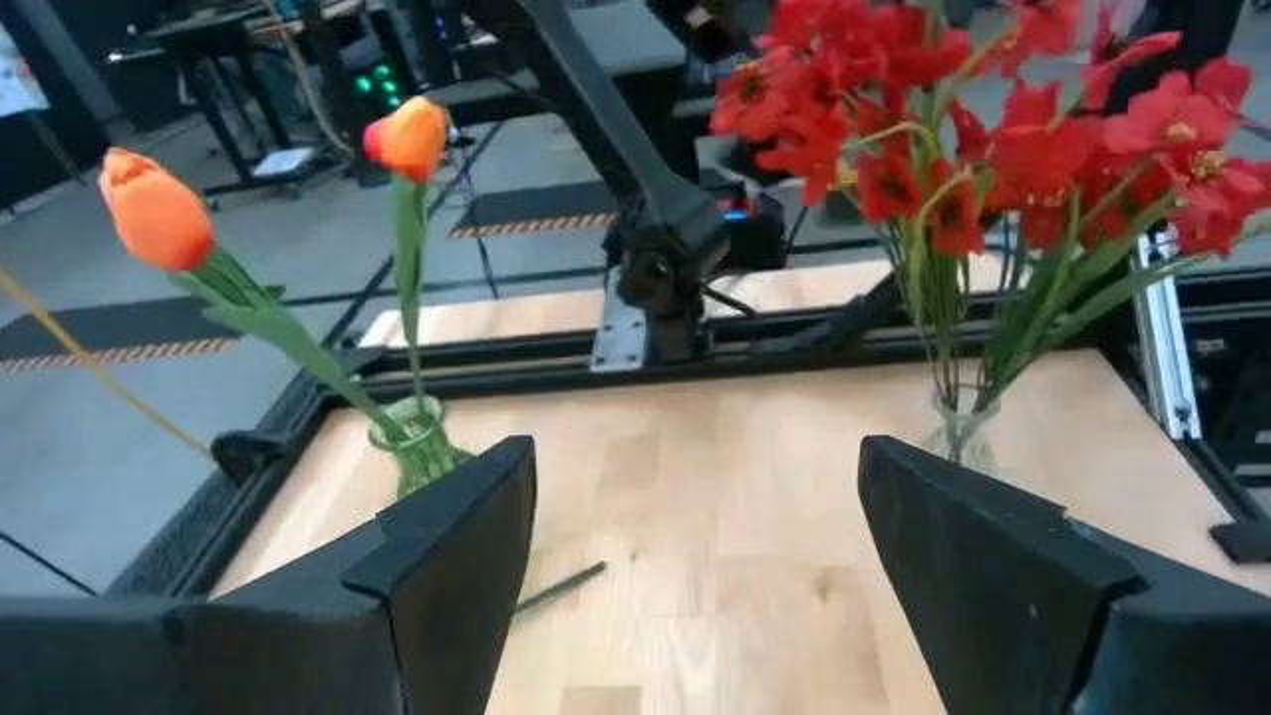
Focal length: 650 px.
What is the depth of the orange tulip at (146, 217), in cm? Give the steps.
Actual span ≈ 3.4 cm
Endpoints: (125, 247), (176, 178)
Span in the image = √((176 - 125)² + (247 - 178)²) = 86 px
Distance = focal length · actual span / span in the image = 650 · 3.4 / 86 = 25.7 cm
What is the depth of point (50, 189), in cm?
488.9
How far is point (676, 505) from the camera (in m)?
0.491
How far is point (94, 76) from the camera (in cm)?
477.0
